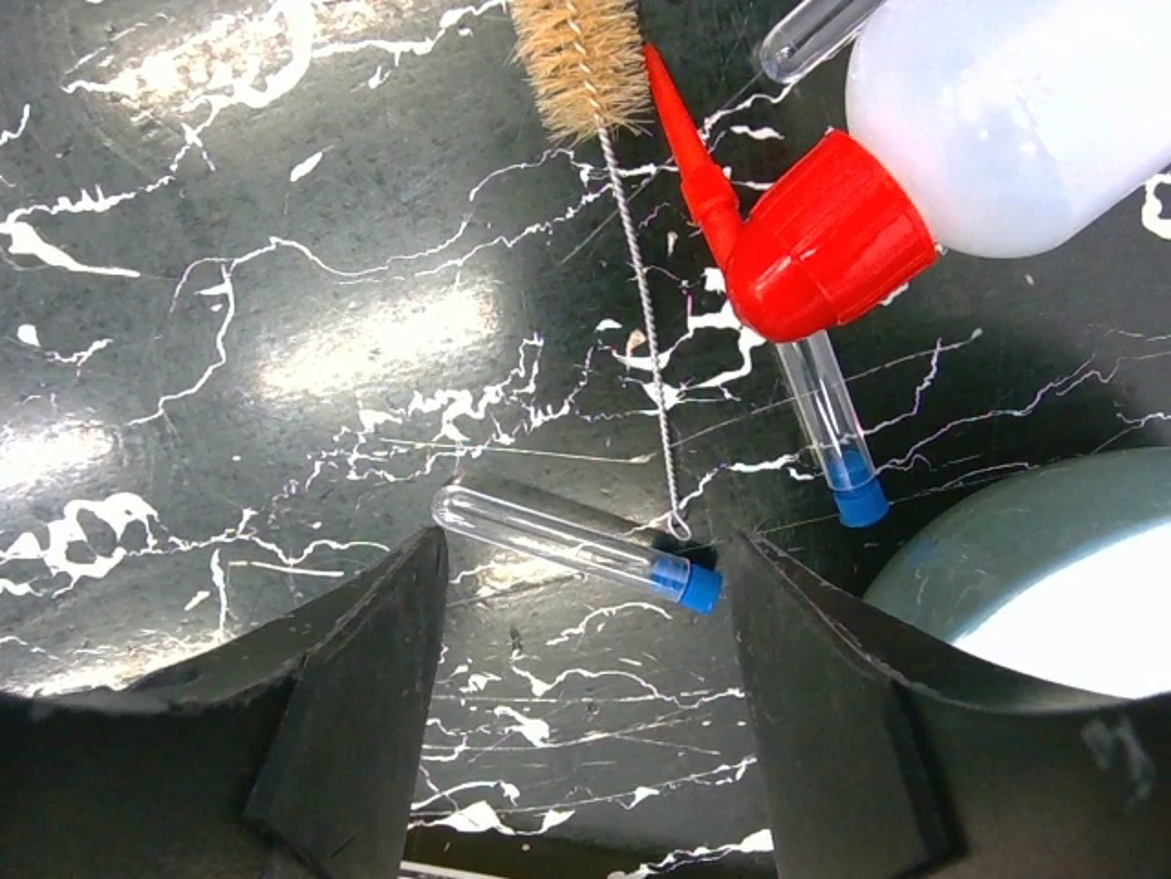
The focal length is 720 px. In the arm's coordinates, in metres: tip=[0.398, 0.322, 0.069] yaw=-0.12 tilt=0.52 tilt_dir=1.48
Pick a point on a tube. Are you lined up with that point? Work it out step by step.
Tube: at (482, 517)
Where the gripper would land: (589, 445)
Offset right in the picture ≈ -0.032 m
Offset up in the picture ≈ -0.022 m
Picture right, in the arm's axes = (cos(yaw), sin(yaw)) = (cos(-0.12), sin(-0.12)) = (0.993, -0.120)
Picture up, in the arm's axes = (-sin(yaw), cos(yaw)) = (0.120, 0.993)
Move = offset right × picture right + offset up × picture up = -0.032 × (0.993, -0.120) + (-0.022) × (0.120, 0.993) = (-0.034, -0.018) m
New position = tip + move = (0.398, 0.322) + (-0.034, -0.018) = (0.364, 0.304) m
Distance to move = √((-0.034)² + (-0.018)²) = 0.038 m
Lined up (within 0.02 m)? 0.038 ≥ 0.02, so no
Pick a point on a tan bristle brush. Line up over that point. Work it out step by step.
Tan bristle brush: at (579, 46)
Where the gripper would land: (589, 445)
Offset right in the picture ≈ -0.001 m
Offset up in the picture ≈ 0.097 m
Picture right, in the arm's axes = (cos(yaw), sin(yaw)) = (cos(-0.12), sin(-0.12)) = (0.993, -0.120)
Picture up, in the arm's axes = (-sin(yaw), cos(yaw)) = (0.120, 0.993)
Move = offset right × picture right + offset up × picture up = -0.001 × (0.993, -0.120) + 0.097 × (0.120, 0.993) = (0.011, 0.096) m
New position = tip + move = (0.398, 0.322) + (0.011, 0.096) = (0.409, 0.418) m
Distance to move = √(0.011² + 0.096²) = 0.097 m
Lined up before the move (within 0.02 m)? 0.097 ≥ 0.02, so no
